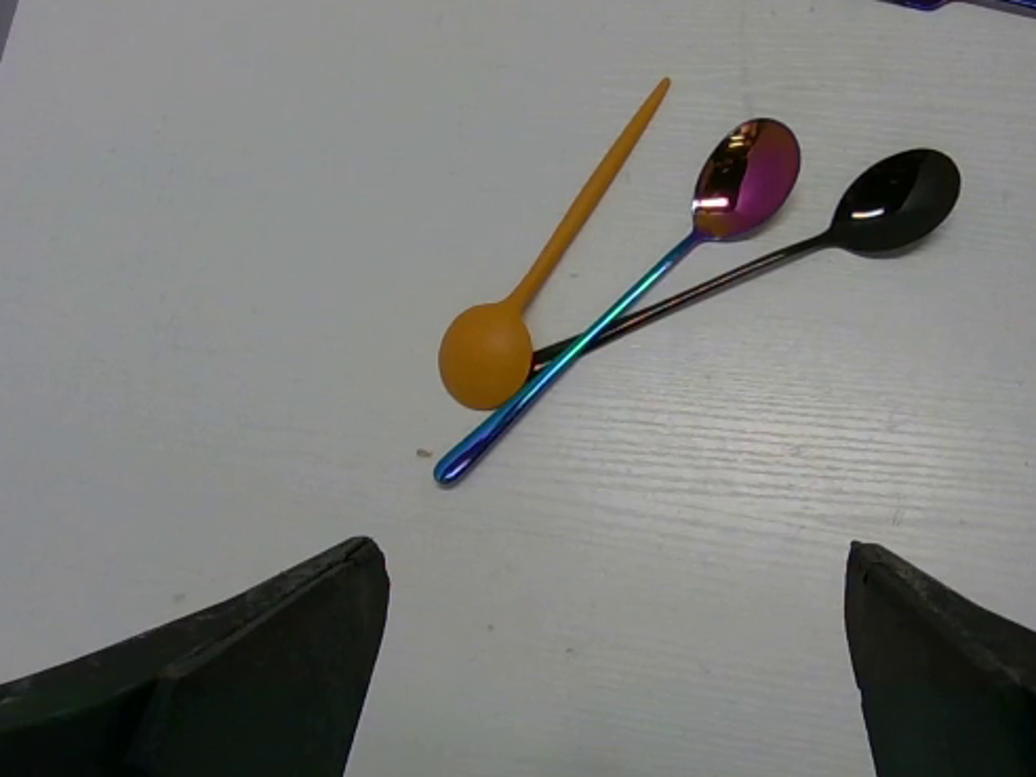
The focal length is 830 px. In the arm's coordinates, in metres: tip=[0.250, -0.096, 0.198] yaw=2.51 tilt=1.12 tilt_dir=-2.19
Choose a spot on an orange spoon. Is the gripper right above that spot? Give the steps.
Orange spoon: at (489, 352)
Where the gripper would land: (642, 616)
Error right in the picture ≈ -0.064 m
Error up in the picture ≈ 0.108 m
Picture right, in the arm's axes = (cos(yaw), sin(yaw)) = (cos(2.51), sin(2.51)) = (-0.807, 0.590)
Picture up, in the arm's axes = (-sin(yaw), cos(yaw)) = (-0.590, -0.807)
Move = error right * picture right + error up * picture up = -0.064 * (-0.807, 0.590) + 0.108 * (-0.590, -0.807) = (-0.012, -0.125) m
Target = tip + move = (0.250, -0.096) + (-0.012, -0.125) = (0.238, -0.221) m
Length of the move = sqrt((-0.012)^2 + (-0.125)^2) = 0.126 m
Lined up (within 0.02 m)? 0.126 >= 0.02, so no
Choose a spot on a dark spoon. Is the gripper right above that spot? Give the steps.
Dark spoon: at (900, 196)
Where the gripper would land: (642, 616)
Error right in the picture ≈ 0.106 m
Error up in the picture ≈ 0.168 m
Picture right, in the arm's axes = (cos(yaw), sin(yaw)) = (cos(2.51), sin(2.51)) = (-0.807, 0.590)
Picture up, in the arm's axes = (-sin(yaw), cos(yaw)) = (-0.590, -0.807)
Move = error right * picture right + error up * picture up = 0.106 * (-0.807, 0.590) + 0.168 * (-0.590, -0.807) = (-0.185, -0.073) m
Target = tip + move = (0.250, -0.096) + (-0.185, -0.073) = (0.065, -0.169) m
Length of the move = sqrt((-0.185)^2 + (-0.073)^2) = 0.199 m
Lined up (within 0.02 m)? 0.199 >= 0.02, so no
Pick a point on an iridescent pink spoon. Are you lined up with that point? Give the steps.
Iridescent pink spoon: at (746, 171)
Where the gripper would land: (642, 616)
Error right in the picture ≈ 0.044 m
Error up in the picture ≈ 0.181 m
Picture right, in the arm's axes = (cos(yaw), sin(yaw)) = (cos(2.51), sin(2.51)) = (-0.807, 0.590)
Picture up, in the arm's axes = (-sin(yaw), cos(yaw)) = (-0.590, -0.807)
Move = error right * picture right + error up * picture up = 0.044 * (-0.807, 0.590) + 0.181 * (-0.590, -0.807) = (-0.142, -0.120) m
Target = tip + move = (0.250, -0.096) + (-0.142, -0.120) = (0.108, -0.216) m
Length of the move = sqrt((-0.142)^2 + (-0.120)^2) = 0.186 m
Lined up (within 0.02 m)? 0.186 >= 0.02, so no
